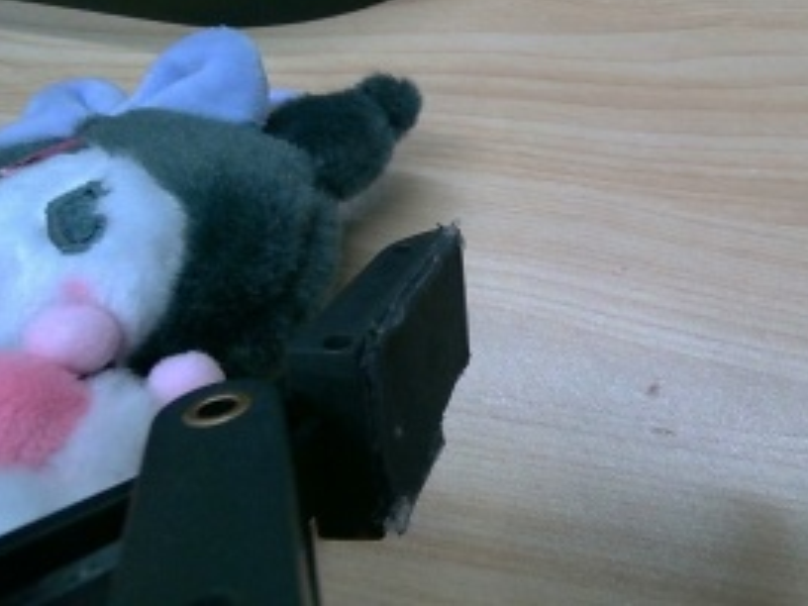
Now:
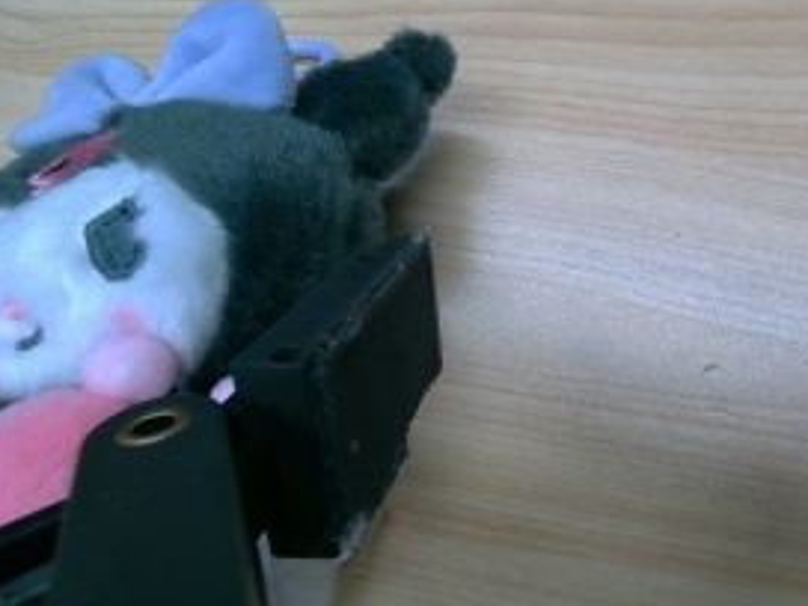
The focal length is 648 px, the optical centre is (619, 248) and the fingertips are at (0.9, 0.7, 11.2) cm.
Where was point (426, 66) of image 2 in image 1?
[393, 104]
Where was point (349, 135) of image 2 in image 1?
[315, 152]
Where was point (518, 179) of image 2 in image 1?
[473, 217]
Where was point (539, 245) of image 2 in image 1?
[491, 275]
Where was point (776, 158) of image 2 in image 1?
[719, 205]
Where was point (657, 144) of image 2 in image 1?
[609, 189]
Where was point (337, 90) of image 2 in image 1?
[307, 114]
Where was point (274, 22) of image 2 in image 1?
[254, 52]
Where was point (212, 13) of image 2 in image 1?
[195, 40]
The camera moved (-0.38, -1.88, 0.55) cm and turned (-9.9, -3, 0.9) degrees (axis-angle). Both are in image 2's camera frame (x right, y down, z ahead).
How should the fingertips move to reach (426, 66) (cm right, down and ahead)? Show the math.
Match in image 1: (393, 104)
Lens distortion: small
Corrected for the turn = (393, 104) rotated by (9.9, 3, -0.9) degrees = (416, -12)
Disparity in y = -12 − 66 = -78 px
Pixels from centre = -12 − 248 = -260 px
Depth = (focal length × move down − pixels from centre × move ahead) ÷ disparity = (648 × (-1.88) − (-260) × 0.55) ÷ (-78) = (-1218.24 − (-143)) ÷ (-78) = -1075.24 ÷ (-78) = 13.8 cm
Right of the camera = (x − centre x) × depth ÷ focal length = (426 − 619) × 13.8 ÷ 648 = -4.1 cm
Down from the camera = (y − centre y) × depth ÷ focal length = (66 − 248) × 13.8 ÷ 648 = -3.9 cm
Offset = (right, down, depth) − fingertips = (-4.1, -3.9, 13.8) − (0.9, 0.7, 11.2) = (-5.0, -4.6, 2.6) cm
Is that point where the fingertips would close? no
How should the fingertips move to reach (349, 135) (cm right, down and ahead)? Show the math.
Match in image 1: (315, 152)
Lens distortion: small
Corrected for the turn = (315, 152) rotated by (9.9, 3, -0.9) degrees = (342, 42)
Disparity in y = 42 − 135 = -93 px
Pixels from centre = 42 − 248 = -206 px
Depth = (focal length × move down − pixels from centre × move ahead) ÷ disparity = (648 × (-1.88) − (-206) × 0.55) ÷ (-93) = (-1218.24 − (-113.3)) ÷ (-93) = -1104.94 ÷ (-93) = 11.9 cm
Right of the camera = (x − centre x) × depth ÷ focal length = (349 − 619) × 11.9 ÷ 648 = -5.0 cm
Down from the camera = (y − centre y) × depth ÷ focal length = (135 − 248) × 11.9 ÷ 648 = -2.1 cm
Offset = (right, down, depth) − fingertips = (-5.0, -2.1, 11.9) − (0.9, 0.7, 11.2) = (-5.9, -2.8, 0.7) cm
Is that point where the fingertips would close? no
